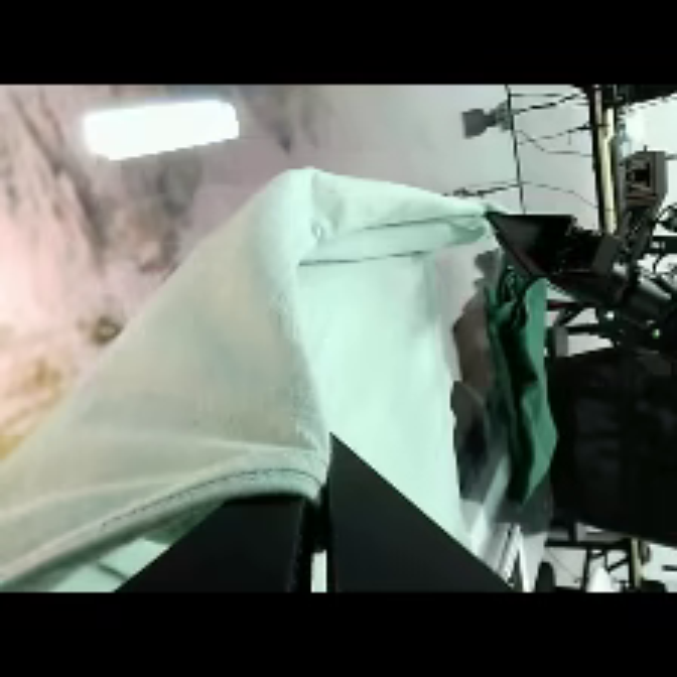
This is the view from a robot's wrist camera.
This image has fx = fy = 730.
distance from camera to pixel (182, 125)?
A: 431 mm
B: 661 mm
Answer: A
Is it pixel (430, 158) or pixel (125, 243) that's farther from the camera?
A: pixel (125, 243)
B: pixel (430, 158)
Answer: B
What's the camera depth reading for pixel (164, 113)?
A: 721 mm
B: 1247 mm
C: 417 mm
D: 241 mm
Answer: C
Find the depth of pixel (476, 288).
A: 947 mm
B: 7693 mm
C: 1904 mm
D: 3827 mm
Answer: A
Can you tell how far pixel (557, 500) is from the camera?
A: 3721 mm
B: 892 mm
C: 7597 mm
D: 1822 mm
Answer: D
